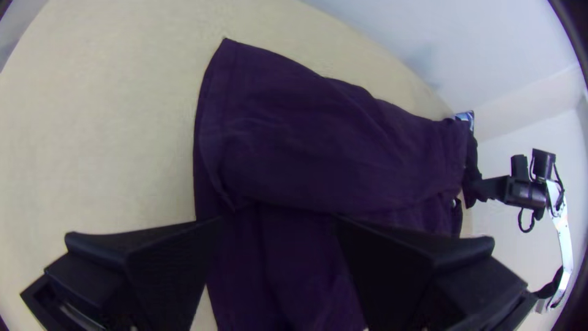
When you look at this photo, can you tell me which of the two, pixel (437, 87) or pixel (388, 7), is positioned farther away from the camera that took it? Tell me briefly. Out of pixel (437, 87) and pixel (388, 7), the one further from the camera is pixel (437, 87).
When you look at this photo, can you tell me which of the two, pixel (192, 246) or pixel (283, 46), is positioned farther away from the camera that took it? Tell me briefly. Out of pixel (192, 246) and pixel (283, 46), the one further from the camera is pixel (283, 46).
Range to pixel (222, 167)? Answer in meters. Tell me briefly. From the viewpoint of this photo, pixel (222, 167) is 0.173m away.
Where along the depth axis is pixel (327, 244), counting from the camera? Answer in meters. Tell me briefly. Measured from the camera, pixel (327, 244) is 0.189m away.
